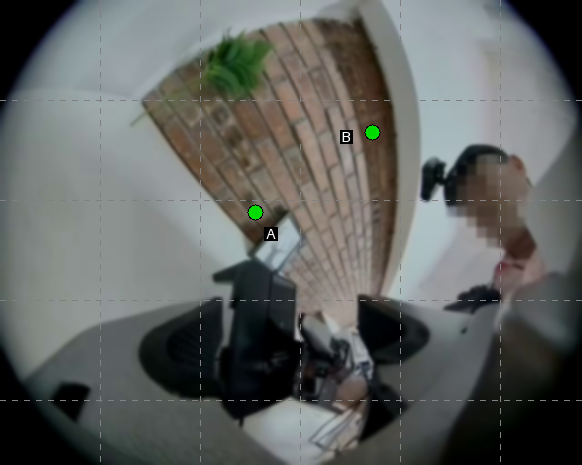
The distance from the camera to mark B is thirty-eight centimetres.
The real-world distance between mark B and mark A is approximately fifty-one centimetres.
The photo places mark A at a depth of forty-three centimetres.
